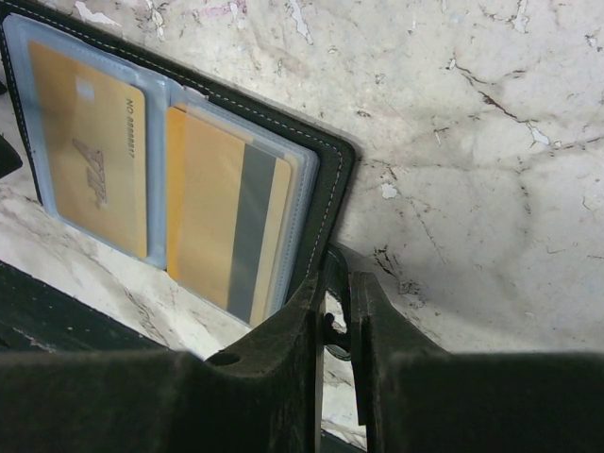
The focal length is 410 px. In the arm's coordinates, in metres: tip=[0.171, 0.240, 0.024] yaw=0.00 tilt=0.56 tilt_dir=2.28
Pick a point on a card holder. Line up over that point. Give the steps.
Card holder: at (240, 172)
Where the gripper would land: (357, 261)
Offset right in the image ≈ -0.038 m
Offset up in the image ≈ 0.036 m
Image right, in the arm's axes = (cos(yaw), sin(yaw)) = (cos(0.00), sin(0.00)) = (1.000, 0.000)
Image up, in the arm's axes = (-sin(yaw), cos(yaw)) = (0.000, 1.000)
Move = offset right × image right + offset up × image up = -0.038 × (1.000, 0.000) + 0.036 × (0.000, 1.000) = (-0.038, 0.036) m
Goal = tip + move = (0.171, 0.240) + (-0.038, 0.036) = (0.133, 0.276) m
Length of the move = √((-0.038)² + 0.036²) = 0.052 m
Already lined up (within 0.02 m)? 0.052 ≥ 0.02, so no
